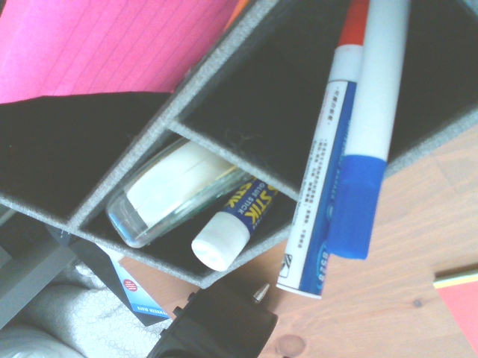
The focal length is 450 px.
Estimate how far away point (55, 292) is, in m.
1.048
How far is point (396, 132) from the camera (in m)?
0.170
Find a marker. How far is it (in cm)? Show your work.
Position in the image: (370, 127)
Opposite edges: (349, 124), (392, 131)
Size in pixels = √((392 - 349)² + (131 - 124)²) = 44 px
Physical size ≈ 1.4 cm
Depth = focal length × physical size / size in pixels = 450 × 1.4 / 44 = 14.3 cm
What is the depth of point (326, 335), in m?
0.330
